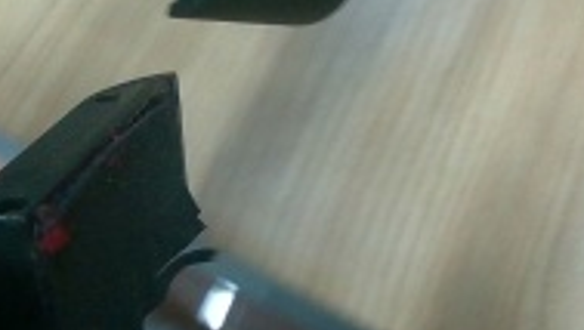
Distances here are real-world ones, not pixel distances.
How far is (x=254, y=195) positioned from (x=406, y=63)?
0.217 ft

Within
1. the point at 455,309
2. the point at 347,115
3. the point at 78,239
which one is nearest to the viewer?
the point at 78,239

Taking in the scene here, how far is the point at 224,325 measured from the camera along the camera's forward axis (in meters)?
0.21

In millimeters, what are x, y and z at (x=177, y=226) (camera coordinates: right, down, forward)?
(-16, 9, 101)

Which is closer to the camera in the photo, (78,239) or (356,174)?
(78,239)

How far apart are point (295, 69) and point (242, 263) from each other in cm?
6.7

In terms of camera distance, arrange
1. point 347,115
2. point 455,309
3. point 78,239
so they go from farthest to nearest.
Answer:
1. point 347,115
2. point 455,309
3. point 78,239

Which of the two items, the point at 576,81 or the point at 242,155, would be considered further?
the point at 242,155

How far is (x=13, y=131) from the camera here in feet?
0.85

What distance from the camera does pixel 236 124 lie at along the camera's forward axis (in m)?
0.23

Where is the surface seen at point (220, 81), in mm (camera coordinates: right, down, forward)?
(-24, -29, 238)

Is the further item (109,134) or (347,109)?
(347,109)

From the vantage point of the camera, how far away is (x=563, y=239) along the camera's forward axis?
0.630 ft

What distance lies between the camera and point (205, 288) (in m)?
0.22

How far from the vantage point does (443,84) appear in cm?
21.4

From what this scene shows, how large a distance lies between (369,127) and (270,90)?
3.8 cm

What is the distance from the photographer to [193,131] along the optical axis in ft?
0.78

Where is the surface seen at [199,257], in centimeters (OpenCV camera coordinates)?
(-2.8, 2.9, 22.4)

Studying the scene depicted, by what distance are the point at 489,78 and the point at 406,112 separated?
29 mm

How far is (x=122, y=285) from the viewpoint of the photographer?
0.280 feet

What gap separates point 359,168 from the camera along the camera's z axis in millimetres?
216

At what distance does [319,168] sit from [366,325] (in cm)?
5.1
